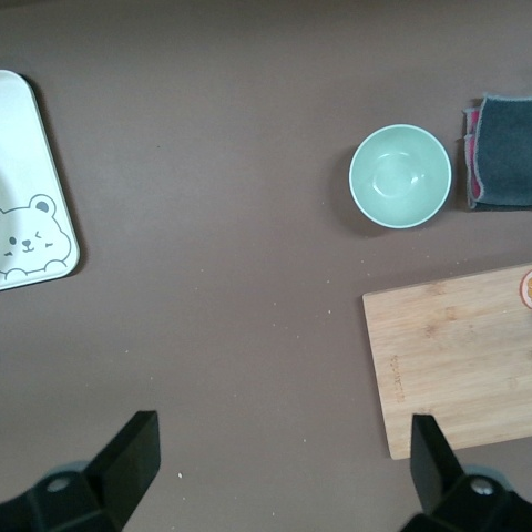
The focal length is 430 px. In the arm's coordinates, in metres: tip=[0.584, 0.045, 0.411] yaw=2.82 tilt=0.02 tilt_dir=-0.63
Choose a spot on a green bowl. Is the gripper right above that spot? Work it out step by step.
Green bowl: pixel (399, 169)
Going straight down, the gripper lands at: (313, 279)
Error right in the picture ≈ 0.110 m
Error up in the picture ≈ 0.141 m
Picture right, in the arm's axes = (cos(yaw), sin(yaw)) = (cos(2.82), sin(2.82)) = (-0.949, 0.316)
Picture up, in the arm's axes = (-sin(yaw), cos(yaw)) = (-0.316, -0.949)
Move = error right × picture right + error up × picture up = 0.110 × (-0.949, 0.316) + 0.141 × (-0.316, -0.949) = (-0.149, -0.099) m
New position = tip + move = (0.584, 0.045) + (-0.149, -0.099) = (0.435, -0.054) m
Distance to move = √((-0.149)² + (-0.099)²) = 0.179 m
Lined up (within 0.02 m)? 0.179 ≥ 0.02, so no
